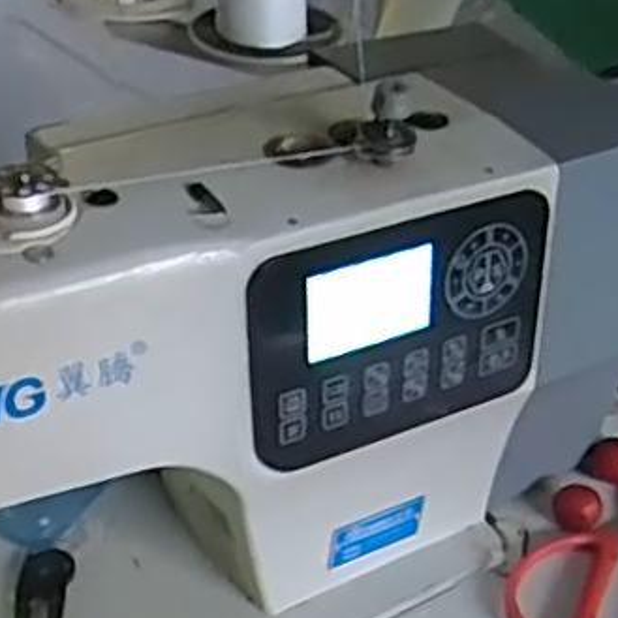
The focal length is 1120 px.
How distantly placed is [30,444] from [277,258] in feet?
0.38

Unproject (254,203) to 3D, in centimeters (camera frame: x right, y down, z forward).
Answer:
(-2.1, -4.1, 44.5)

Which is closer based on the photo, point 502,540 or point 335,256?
point 335,256

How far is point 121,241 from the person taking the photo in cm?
41.9

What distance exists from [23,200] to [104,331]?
2.23 inches

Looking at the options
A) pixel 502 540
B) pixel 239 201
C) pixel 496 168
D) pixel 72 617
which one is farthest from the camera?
pixel 502 540

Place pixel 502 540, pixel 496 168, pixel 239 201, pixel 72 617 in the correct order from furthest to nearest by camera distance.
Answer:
pixel 502 540, pixel 72 617, pixel 496 168, pixel 239 201

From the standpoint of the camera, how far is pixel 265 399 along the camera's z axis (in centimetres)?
46.3

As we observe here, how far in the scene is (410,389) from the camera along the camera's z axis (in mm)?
503

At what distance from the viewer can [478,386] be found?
527 millimetres

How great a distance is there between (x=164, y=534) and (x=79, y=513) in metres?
0.05

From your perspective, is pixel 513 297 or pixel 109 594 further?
pixel 109 594

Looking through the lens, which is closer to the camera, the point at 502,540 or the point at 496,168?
the point at 496,168

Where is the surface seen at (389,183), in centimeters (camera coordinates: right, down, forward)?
(3.4, -5.2, 46.9)

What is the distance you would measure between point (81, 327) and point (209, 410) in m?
0.07

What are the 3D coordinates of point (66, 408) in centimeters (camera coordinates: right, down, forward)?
(-9.1, 3.8, 42.0)

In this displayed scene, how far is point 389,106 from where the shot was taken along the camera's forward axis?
1.498ft

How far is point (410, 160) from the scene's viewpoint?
0.48m

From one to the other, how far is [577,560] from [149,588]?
0.747 feet

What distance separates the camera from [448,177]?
480 mm

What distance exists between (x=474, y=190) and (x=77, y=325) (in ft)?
0.58

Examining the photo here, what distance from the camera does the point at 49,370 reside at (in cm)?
41.1

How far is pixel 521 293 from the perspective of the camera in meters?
0.51
